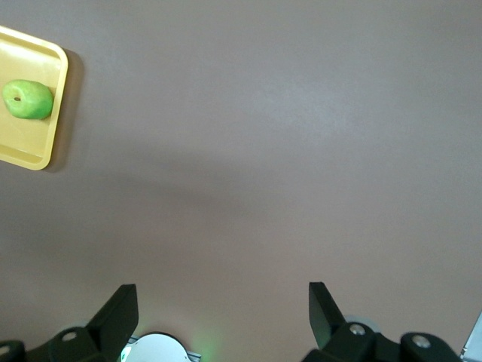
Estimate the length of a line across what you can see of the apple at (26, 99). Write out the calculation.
Real span: about 7.3 cm
Opposite edges: (24, 118), (30, 81)
Span in pixels = sqrt((30 - 24)^2 + (118 - 81)^2) = 37 px
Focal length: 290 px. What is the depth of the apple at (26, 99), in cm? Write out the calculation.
Distance = focal length * real span / span in pixels = 290 * 7.3 / 37 = 57.2 cm
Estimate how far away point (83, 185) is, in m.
0.65
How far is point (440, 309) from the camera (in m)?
0.67
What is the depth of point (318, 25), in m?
0.57
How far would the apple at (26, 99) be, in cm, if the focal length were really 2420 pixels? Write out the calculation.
Distance = focal length * real span / span in pixels = 2420 * 7.3 / 37 = 477.5 cm
